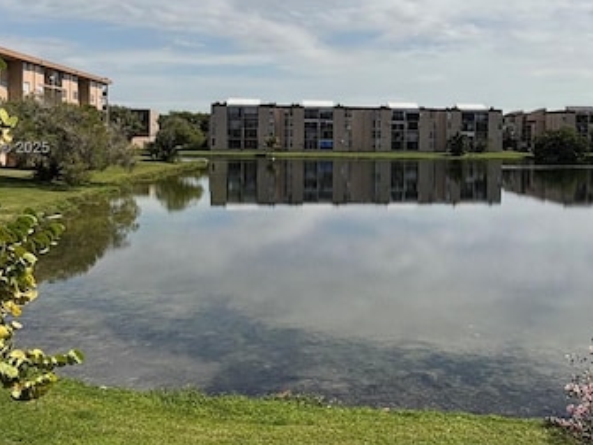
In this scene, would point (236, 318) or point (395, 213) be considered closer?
point (236, 318)

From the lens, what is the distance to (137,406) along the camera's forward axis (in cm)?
1251

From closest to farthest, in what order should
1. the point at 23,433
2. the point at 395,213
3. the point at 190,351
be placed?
the point at 23,433 < the point at 190,351 < the point at 395,213

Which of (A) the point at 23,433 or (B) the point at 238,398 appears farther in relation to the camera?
(B) the point at 238,398

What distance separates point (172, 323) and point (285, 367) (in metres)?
4.68

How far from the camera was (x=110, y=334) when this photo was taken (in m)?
18.4

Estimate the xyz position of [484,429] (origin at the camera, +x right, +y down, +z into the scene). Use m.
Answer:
(2.91, 3.18, 11.11)

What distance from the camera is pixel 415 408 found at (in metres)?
13.2

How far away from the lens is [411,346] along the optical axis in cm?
1711

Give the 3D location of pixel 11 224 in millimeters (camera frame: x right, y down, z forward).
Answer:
(-1331, -5, 3604)

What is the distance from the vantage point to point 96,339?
17.9 metres

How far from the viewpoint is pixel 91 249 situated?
3065cm

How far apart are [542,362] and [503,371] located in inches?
46.1

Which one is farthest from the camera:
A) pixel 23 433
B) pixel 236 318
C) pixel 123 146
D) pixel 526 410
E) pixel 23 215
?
pixel 123 146

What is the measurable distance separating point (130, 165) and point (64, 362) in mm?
63323

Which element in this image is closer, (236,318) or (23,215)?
(23,215)

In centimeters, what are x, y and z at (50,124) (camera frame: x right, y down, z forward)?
(-1671, -683, 5125)

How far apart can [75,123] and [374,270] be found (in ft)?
111

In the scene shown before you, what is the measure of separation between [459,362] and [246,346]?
16.2 ft

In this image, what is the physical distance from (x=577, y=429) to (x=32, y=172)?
5825 centimetres

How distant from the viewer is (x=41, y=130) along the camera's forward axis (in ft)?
167

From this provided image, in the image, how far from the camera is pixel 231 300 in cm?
2202

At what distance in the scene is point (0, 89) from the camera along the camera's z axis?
68621 millimetres
